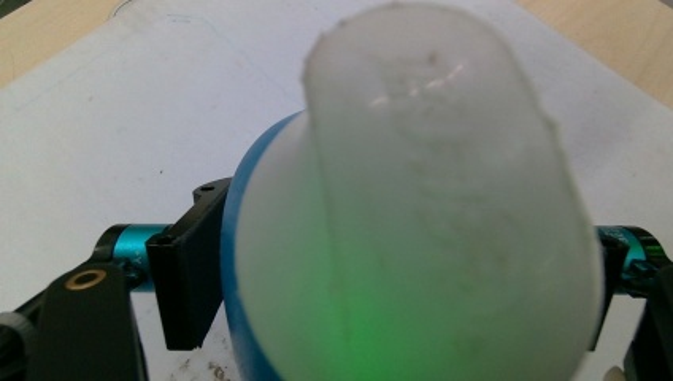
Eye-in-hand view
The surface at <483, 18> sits 274 mm from the camera.
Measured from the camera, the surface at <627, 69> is 277 mm away.
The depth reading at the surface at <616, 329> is 199 mm.
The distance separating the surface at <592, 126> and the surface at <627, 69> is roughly 84 mm.
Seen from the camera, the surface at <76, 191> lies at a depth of 225 mm.
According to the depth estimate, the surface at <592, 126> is 242 mm from the camera.
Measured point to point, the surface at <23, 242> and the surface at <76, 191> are 42 mm apart.
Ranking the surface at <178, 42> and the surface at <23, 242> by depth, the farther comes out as the surface at <178, 42>.
